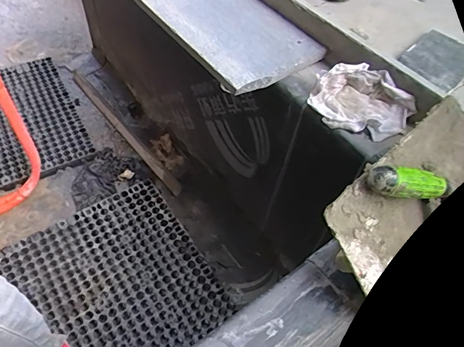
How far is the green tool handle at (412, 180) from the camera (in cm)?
41.4
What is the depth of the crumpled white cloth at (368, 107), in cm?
62.5
